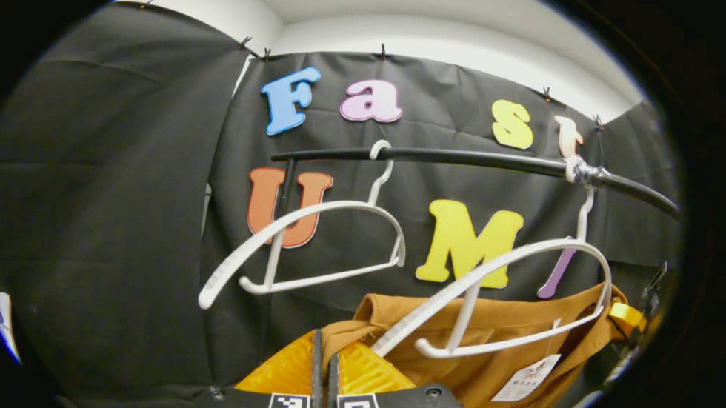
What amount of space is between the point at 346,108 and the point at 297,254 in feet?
1.96

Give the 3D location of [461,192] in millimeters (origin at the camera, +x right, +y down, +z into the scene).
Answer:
(315, -46, 713)

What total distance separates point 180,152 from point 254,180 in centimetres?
28.7

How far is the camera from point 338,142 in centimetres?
76.7

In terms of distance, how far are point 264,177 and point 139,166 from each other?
0.43m

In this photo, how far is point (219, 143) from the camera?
2.431 feet

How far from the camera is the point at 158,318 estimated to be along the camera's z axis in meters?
0.46

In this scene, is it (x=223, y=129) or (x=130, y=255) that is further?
(x=223, y=129)

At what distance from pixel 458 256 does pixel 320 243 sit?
17.17 inches

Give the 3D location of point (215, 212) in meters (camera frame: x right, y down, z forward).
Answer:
(-0.538, 0.022, 0.746)

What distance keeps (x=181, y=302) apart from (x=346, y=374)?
82.9 centimetres

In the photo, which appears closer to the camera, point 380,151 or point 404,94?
point 380,151

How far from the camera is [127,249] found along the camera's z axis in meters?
0.40

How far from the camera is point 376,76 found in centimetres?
79.4

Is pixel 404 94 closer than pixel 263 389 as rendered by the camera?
No

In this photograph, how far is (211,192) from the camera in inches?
29.05

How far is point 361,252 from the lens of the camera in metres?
0.70

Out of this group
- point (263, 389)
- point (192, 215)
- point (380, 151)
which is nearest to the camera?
point (263, 389)

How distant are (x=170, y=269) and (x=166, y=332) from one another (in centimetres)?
27.7

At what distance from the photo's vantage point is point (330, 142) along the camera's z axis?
2.523 feet

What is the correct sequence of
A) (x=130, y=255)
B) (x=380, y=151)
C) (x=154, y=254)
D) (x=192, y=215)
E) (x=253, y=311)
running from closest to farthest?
(x=380, y=151) < (x=130, y=255) < (x=154, y=254) < (x=192, y=215) < (x=253, y=311)

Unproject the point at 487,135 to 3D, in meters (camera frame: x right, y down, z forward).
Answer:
(0.444, -0.283, 0.725)

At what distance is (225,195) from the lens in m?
0.74
